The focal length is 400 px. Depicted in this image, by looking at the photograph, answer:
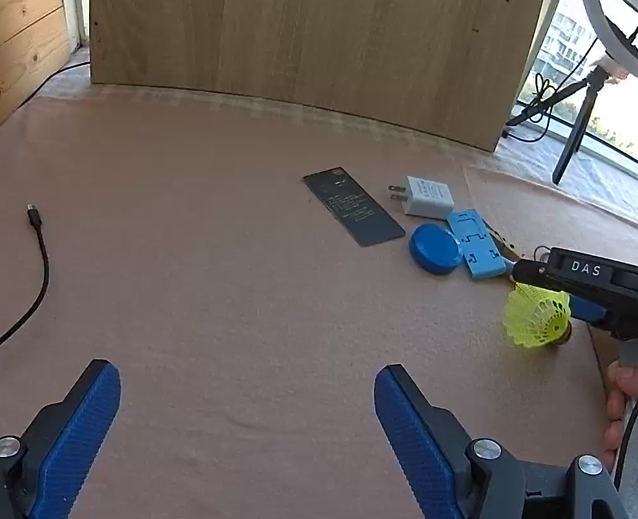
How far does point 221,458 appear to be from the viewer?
0.685ft

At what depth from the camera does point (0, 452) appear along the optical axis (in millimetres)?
57

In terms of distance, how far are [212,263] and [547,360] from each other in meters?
0.304

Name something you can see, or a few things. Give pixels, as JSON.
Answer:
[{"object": "black cable", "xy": [45, 278]}]

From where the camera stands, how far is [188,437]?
212 mm

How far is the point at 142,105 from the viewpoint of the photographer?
0.405m

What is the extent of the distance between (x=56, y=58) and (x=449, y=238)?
0.561 m

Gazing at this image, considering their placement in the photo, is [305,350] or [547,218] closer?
[305,350]

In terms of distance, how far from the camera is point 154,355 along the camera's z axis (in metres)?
0.237

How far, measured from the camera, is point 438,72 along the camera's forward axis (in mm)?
438

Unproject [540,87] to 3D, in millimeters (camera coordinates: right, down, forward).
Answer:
(362, -262, 516)

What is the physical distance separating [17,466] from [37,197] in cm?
31.9

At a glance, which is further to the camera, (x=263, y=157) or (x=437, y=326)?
(x=263, y=157)

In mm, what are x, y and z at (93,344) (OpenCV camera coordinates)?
(-148, 58, 229)

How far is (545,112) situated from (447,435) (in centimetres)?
72.7

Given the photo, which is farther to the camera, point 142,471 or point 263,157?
point 263,157

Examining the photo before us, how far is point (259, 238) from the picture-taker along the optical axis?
318mm

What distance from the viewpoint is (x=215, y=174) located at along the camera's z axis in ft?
1.162
